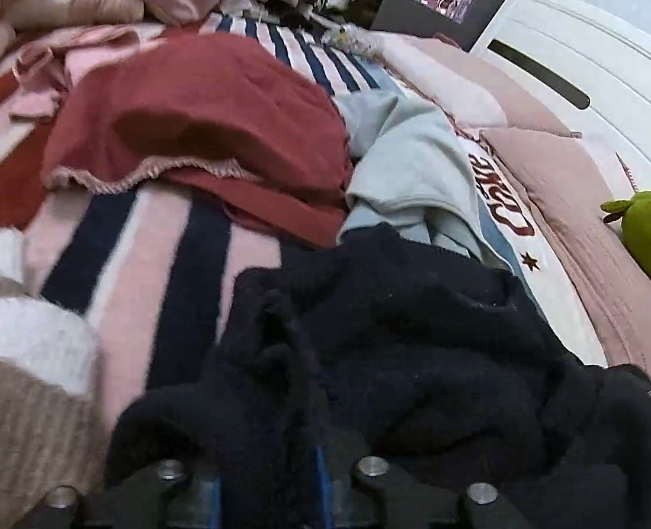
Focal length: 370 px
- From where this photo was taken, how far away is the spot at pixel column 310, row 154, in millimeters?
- 259 mm
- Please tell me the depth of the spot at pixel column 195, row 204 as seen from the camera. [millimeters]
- 248 mm
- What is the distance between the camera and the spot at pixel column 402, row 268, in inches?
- 8.7 in
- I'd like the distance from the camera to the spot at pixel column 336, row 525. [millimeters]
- 62 mm
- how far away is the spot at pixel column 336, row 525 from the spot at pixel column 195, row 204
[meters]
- 0.231 m
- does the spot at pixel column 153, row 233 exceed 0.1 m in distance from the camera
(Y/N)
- Y
